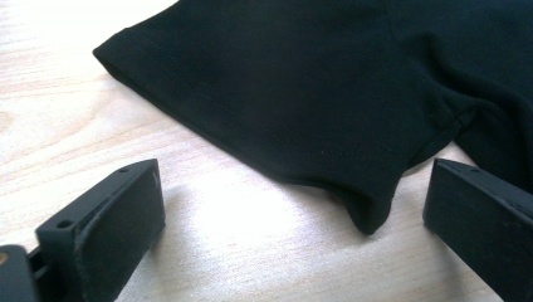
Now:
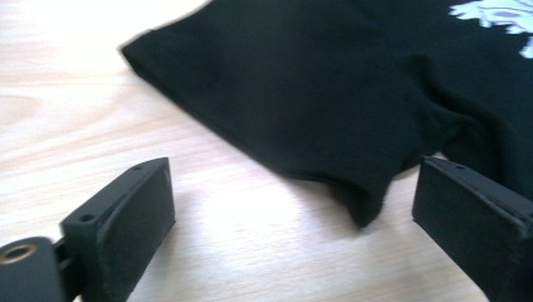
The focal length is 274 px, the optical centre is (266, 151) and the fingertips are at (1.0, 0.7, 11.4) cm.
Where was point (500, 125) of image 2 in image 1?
[523, 107]
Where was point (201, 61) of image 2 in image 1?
[184, 59]
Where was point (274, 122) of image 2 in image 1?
[266, 121]
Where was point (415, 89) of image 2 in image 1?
[421, 73]
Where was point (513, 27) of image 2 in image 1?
out of view
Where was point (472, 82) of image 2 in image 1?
[486, 61]
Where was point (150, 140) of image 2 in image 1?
[132, 149]
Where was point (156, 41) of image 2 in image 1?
[131, 40]
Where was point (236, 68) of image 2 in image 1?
[223, 64]
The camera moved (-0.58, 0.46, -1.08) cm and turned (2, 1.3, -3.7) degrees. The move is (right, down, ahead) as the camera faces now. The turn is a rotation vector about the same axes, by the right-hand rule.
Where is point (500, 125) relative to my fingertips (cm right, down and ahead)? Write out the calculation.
Match in image 1: (523, 107)
Lens distortion: small, but the point shifts too little to triangulate reliably
Depth ≈ 11.9 cm
Right of the camera = (x - centre x) * depth / focal length = (500 - 266) * 11.9 / 274 = 10.2 cm
Down from the camera = (y - centre y) * depth / focal length = (125 - 151) * 11.9 / 274 = -1.1 cm
Offset = (right, down, depth) - fingertips = (10.2, -1.1, 11.9) - (1.0, 0.7, 11.4) = (9.2, -1.8, 0.5) cm
If I closed now, would that point be between the fingertips? no
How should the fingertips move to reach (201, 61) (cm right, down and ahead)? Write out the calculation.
Match in image 1: (184, 59)
Lens distortion: small
With the camera's turn undone = (184, 59) rotated by (-2, -1.3, 3.7) degrees = (184, 64)
Parallax in x = 184 - 201 = -17 px
Pixels from centre = 184 - 266 = -82 px
Depth = (focal length * move right - pixels from centre * move ahead) / parallax = (274 * (-0.58) - (-82) * (-1.08)) / (-17) = (-158.92 - 88.56) / (-17) = -247.48 / (-17) = 14.6 cm
Right of the camera = (x - centre x) * depth / focal length = (201 - 266) * 14.6 / 274 = -3.5 cm
Down from the camera = (y - centre y) * depth / focal length = (61 - 151) * 14.6 / 274 = -4.8 cm
Offset = (right, down, depth) - fingertips = (-3.5, -4.8, 14.6) - (1.0, 0.7, 11.4) = (-4.5, -5.5, 3.2) cm
If I closed now, would that point be between the fingertips? no
